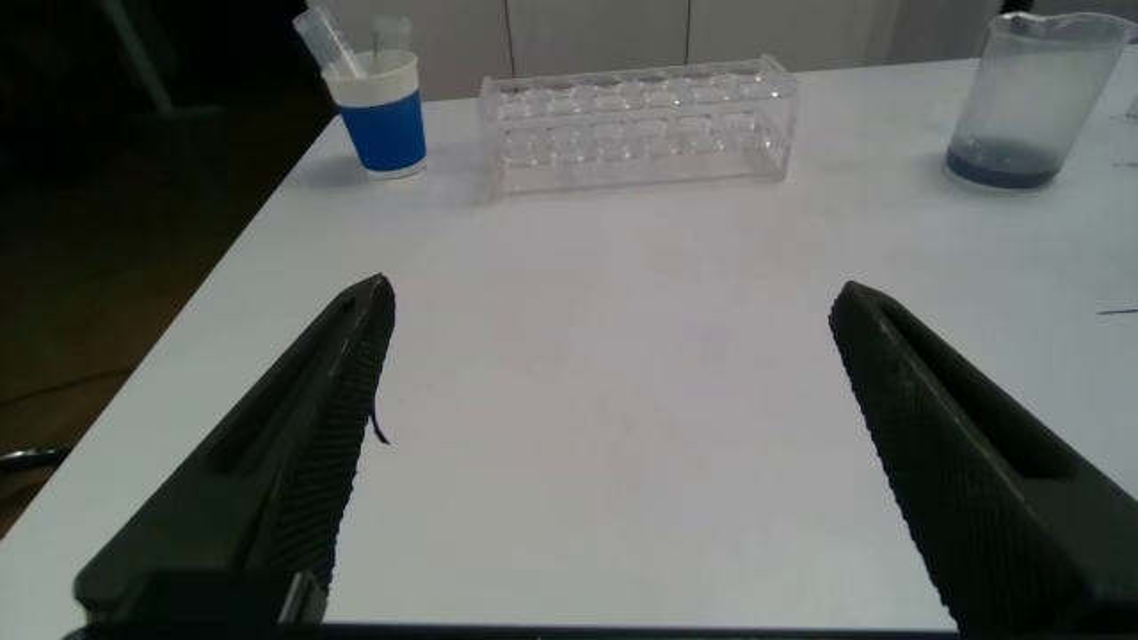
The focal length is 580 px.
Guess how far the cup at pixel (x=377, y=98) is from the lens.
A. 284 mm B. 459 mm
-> B
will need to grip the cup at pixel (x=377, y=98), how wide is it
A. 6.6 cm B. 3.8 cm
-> A
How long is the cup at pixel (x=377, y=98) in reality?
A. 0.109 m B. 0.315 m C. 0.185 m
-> A
